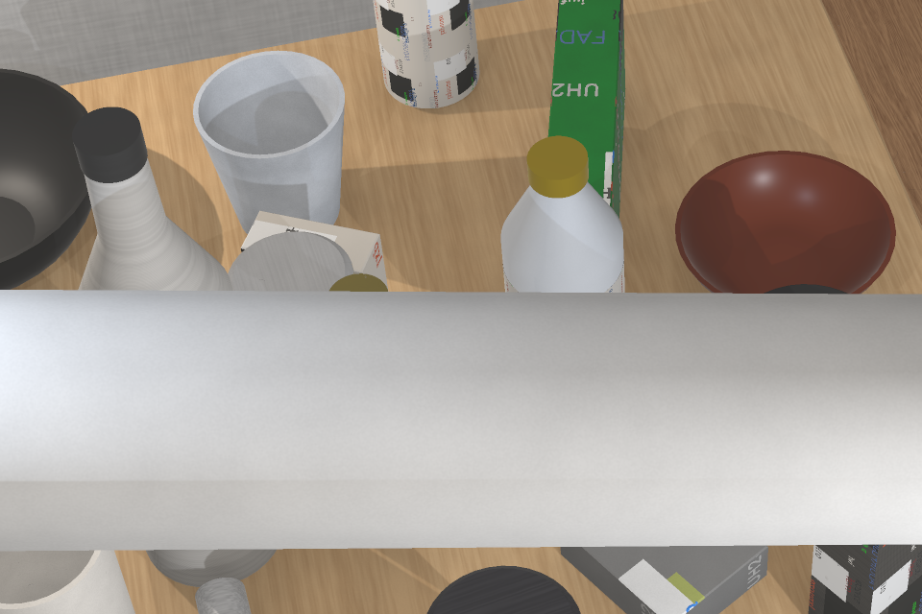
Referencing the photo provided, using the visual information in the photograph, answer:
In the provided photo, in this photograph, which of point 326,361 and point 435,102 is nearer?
point 326,361

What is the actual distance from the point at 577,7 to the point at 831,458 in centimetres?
79.5

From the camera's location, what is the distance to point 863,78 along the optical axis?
2684 millimetres

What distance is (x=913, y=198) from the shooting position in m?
2.556

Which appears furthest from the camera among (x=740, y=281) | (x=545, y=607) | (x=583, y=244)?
(x=740, y=281)

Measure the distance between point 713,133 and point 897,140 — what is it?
129.2cm

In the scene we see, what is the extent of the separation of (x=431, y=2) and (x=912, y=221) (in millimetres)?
308

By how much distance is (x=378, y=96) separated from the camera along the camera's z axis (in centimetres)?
141.6

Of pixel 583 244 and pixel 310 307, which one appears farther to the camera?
pixel 583 244

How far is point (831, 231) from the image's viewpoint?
1308 mm

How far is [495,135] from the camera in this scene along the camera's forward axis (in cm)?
138.6

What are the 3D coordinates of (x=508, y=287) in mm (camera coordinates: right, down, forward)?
(24, -10, 1168)

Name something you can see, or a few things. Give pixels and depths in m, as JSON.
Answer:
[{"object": "cup", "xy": [275, 122], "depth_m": 1.349}]

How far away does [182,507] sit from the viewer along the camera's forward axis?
544 mm

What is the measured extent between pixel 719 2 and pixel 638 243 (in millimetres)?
212

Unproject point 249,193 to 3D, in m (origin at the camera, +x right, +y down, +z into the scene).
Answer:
(-0.121, -0.065, 1.296)

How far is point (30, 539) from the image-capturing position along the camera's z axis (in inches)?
21.64

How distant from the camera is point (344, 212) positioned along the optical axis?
4.443 feet
